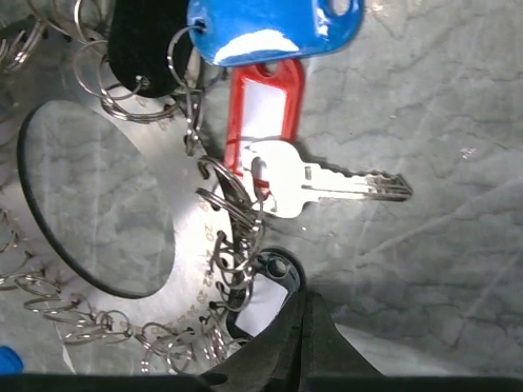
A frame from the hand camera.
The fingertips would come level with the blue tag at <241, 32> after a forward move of 3 cm.
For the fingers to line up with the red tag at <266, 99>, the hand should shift 1 cm left.
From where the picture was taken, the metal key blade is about 13 cm away.
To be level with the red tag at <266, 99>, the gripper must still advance 3 cm.
